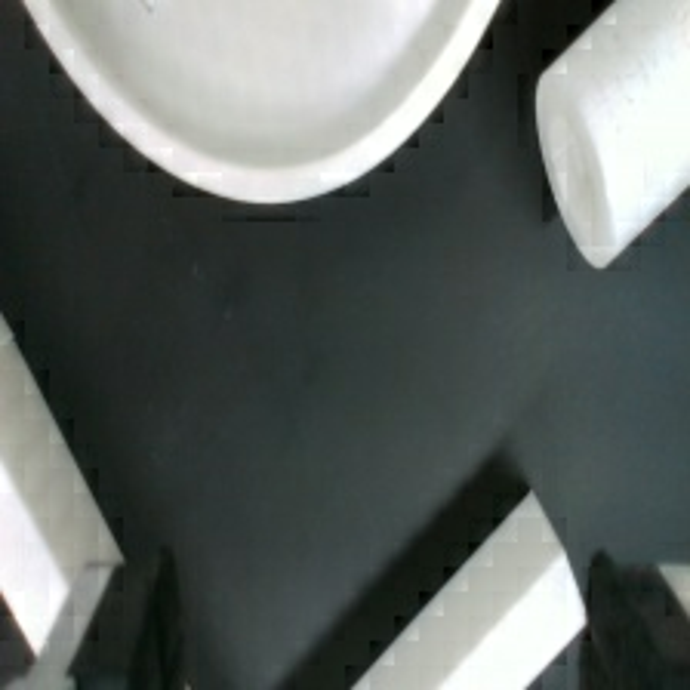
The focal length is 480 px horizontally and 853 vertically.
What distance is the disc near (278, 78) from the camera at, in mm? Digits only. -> 174
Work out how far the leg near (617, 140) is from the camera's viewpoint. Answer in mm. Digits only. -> 152
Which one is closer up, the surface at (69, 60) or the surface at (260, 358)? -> surface at (69, 60)
